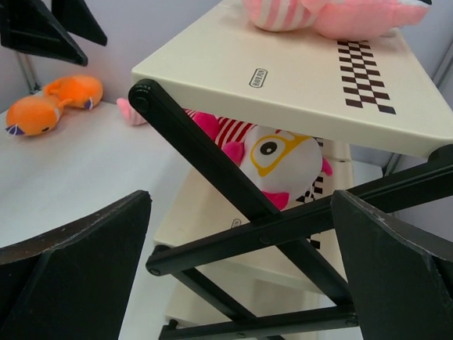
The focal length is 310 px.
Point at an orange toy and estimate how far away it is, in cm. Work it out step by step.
Pixel: (84, 89)
Edges: (70, 106), (75, 76)
Span in the image = √((75 − 70)² + (106 − 76)²) = 30 px
Real span ≈ 9.2 cm
Depth = focal length × real span / span in the image = 310 × 9.2 / 30 = 95.1 cm
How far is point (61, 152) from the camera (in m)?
0.776
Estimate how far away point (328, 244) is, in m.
0.371
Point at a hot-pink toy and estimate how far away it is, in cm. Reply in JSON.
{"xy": [353, 2], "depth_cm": 28.5}
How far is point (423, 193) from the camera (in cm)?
19.8
